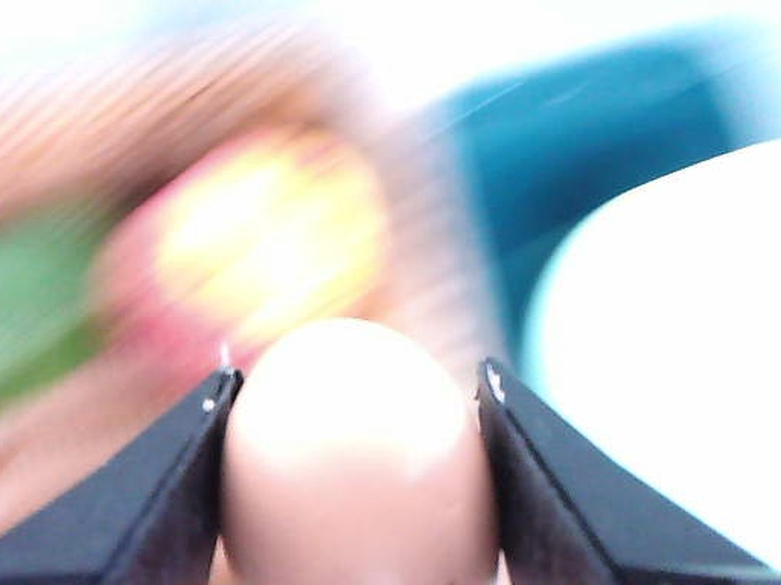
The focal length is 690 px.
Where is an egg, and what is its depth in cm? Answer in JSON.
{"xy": [357, 463], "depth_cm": 9.2}
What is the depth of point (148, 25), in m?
0.298
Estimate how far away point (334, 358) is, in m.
0.102
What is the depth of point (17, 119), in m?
0.224
